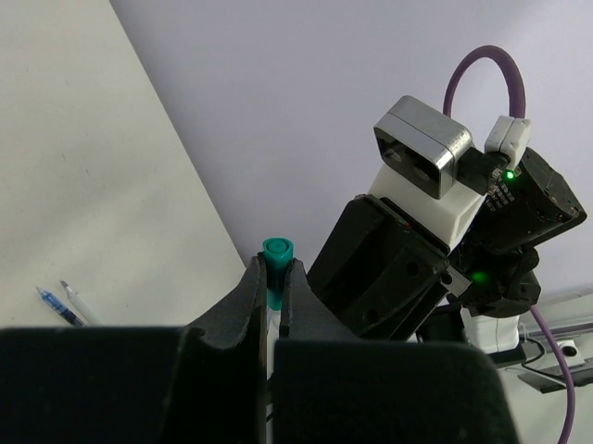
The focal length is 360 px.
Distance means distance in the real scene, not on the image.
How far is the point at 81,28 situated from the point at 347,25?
17.43 inches

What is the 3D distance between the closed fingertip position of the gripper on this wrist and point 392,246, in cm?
7.8

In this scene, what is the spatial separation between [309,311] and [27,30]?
0.59 m

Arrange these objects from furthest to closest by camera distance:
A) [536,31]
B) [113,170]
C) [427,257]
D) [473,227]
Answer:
[536,31], [113,170], [473,227], [427,257]

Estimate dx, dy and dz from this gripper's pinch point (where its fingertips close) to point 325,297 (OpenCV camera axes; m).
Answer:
(0.024, 0.025, 0.063)

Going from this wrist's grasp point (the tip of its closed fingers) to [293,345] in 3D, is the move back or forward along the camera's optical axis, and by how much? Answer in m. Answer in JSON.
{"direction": "back", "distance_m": 0.116}

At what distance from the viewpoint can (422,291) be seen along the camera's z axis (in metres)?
0.19

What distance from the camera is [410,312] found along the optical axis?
0.652ft

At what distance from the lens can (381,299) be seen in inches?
7.40

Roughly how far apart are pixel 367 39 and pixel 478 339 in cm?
53.1

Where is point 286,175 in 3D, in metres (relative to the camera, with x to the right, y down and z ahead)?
(-0.018, -0.106, 0.782)

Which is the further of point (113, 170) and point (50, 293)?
point (113, 170)

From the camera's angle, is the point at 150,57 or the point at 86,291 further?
the point at 150,57

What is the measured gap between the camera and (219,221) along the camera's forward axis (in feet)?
2.59

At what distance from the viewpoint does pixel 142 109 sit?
64.8 centimetres

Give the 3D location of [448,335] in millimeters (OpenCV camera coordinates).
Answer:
(217, 157, 510)

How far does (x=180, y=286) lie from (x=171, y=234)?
0.09m

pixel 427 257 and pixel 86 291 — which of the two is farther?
pixel 86 291

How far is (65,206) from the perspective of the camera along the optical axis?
448 mm

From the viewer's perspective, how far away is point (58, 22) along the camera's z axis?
52.5 cm

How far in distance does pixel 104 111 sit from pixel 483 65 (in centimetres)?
64.7

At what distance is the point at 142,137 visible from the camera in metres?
0.62

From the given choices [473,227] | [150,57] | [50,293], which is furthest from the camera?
[150,57]

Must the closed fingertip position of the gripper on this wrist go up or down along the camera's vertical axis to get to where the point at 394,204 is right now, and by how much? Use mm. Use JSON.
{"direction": "up", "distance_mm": 29}

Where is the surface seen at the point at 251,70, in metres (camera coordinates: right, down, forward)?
(-0.085, -0.300, 0.704)

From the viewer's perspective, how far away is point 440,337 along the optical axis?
51.3 cm

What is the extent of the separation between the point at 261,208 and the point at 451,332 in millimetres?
471
